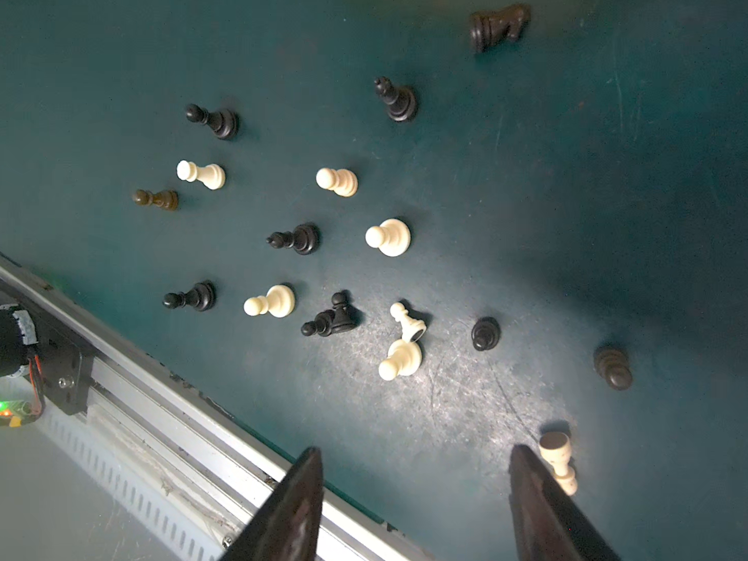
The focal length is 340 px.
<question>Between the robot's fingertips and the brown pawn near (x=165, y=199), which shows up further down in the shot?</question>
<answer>The robot's fingertips are further down in the shot.</answer>
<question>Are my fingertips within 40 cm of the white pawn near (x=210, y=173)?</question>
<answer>Yes.</answer>
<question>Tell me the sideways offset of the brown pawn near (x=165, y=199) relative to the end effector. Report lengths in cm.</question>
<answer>Probably 19.3 cm left.</answer>
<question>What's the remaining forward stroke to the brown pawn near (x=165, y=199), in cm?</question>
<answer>Something like 20.7 cm.</answer>
